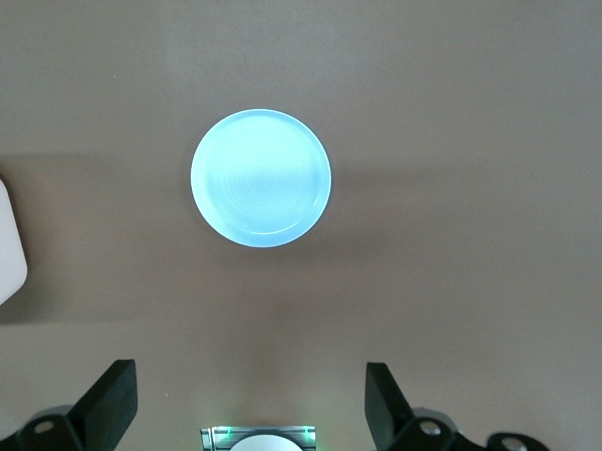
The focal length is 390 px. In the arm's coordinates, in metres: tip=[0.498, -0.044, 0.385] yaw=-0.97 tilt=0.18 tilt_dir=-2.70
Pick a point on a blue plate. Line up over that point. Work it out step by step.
Blue plate: pixel (260, 167)
Spot straight below the gripper: (278, 192)
Gap right in the picture ≈ -0.024 m
Gap up in the picture ≈ 0.034 m
Picture right, in the arm's axes = (cos(yaw), sin(yaw)) = (cos(-0.97), sin(-0.97)) = (0.565, -0.825)
Picture up, in the arm's axes = (-sin(yaw), cos(yaw)) = (0.825, 0.565)
Move = gap right × picture right + gap up × picture up = -0.024 × (0.565, -0.825) + 0.034 × (0.825, 0.565) = (0.014, 0.039) m
Goal = tip + move = (0.498, -0.044) + (0.014, 0.039) = (0.512, -0.005) m
Distance to move = √(0.014² + 0.039²) = 0.041 m
Lined up before the move (within 0.02 m)? 0.041 ≥ 0.02, so no
